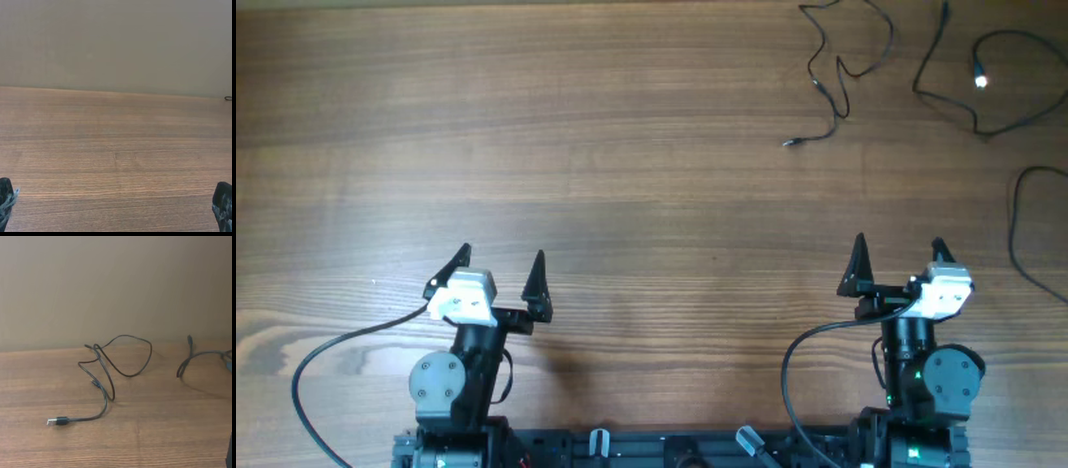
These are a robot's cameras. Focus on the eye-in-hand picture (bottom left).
Relative to the camera, the plain wall at pixel (62, 277) sits at a depth of 22.2 inches.
For the surface at (167, 423) versus the surface at (45, 274), closer to the camera is the surface at (167, 423).
The camera sees the plug at pixel (58, 422) at a depth of 14.8 inches.
The actual distance between the plug at pixel (58, 422) and the surface at (45, 274) is close to 13.5 inches.
The camera is separated from the surface at (195, 348) by 23.5 inches.
The distance from the surface at (167, 423) to the plain wall at pixel (62, 277) is 15.4 inches.
The range from the camera to the surface at (149, 453) is 12.6 inches.
